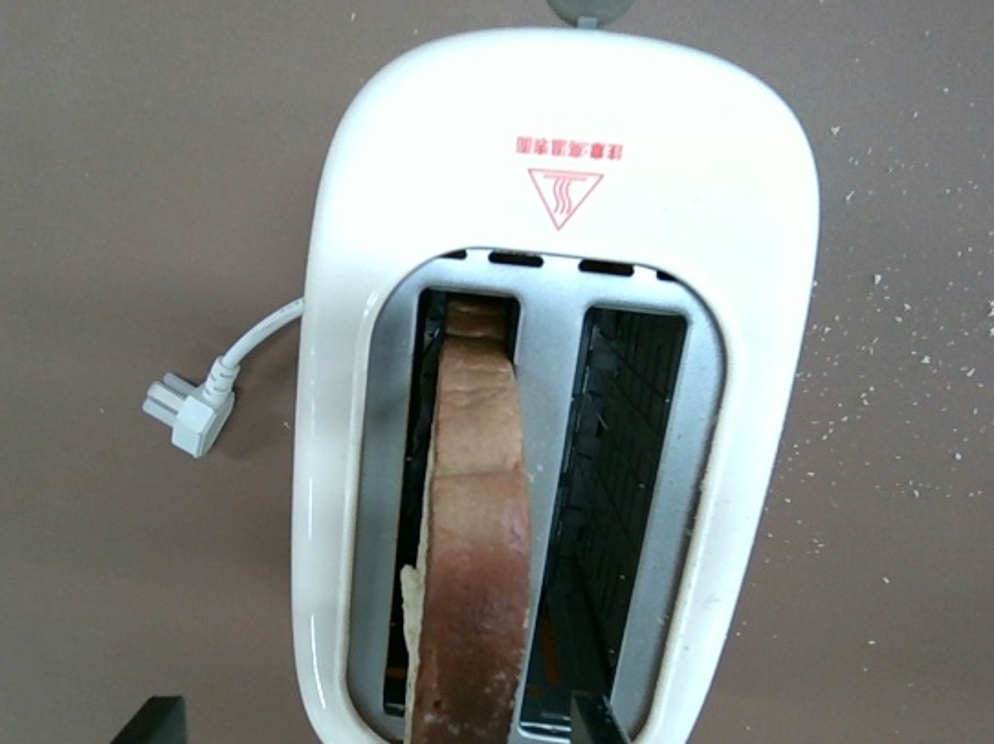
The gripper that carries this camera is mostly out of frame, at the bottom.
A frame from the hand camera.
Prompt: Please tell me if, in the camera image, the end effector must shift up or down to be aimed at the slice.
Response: up

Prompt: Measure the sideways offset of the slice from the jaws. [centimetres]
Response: 1.7 centimetres right

